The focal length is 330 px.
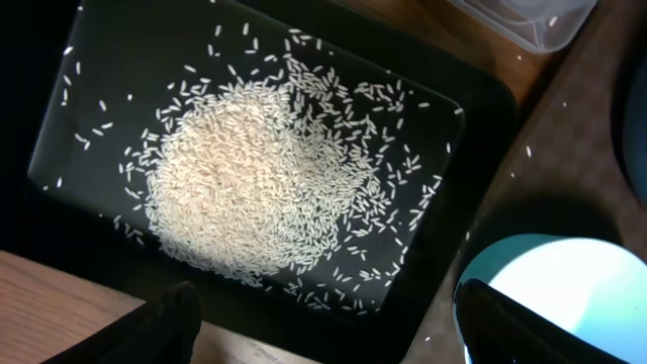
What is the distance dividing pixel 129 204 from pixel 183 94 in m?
0.080

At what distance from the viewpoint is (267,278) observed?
0.732 feet

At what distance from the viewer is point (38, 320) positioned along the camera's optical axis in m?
0.221

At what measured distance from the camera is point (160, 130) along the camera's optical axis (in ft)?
0.676

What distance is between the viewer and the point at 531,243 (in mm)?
197

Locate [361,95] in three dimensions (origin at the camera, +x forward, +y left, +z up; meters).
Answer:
(0.209, -0.022, 0.055)

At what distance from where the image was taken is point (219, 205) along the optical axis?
0.214 meters

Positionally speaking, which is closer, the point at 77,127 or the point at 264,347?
the point at 77,127

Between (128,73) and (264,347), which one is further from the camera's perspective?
(264,347)

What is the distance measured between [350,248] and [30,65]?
0.220m

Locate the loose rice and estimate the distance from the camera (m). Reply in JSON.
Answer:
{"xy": [264, 182], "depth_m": 0.213}

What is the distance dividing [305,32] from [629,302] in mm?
267

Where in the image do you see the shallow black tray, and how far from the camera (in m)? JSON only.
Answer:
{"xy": [61, 61], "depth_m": 0.198}

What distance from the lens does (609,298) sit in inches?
8.58

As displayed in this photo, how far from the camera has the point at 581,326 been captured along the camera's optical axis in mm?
236

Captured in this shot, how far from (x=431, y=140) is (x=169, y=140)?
0.168 metres

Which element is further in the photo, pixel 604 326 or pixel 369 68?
pixel 604 326

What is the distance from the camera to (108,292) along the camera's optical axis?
221 mm

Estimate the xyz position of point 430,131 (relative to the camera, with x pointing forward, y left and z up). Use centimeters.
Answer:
(21.4, -6.8, 3.3)
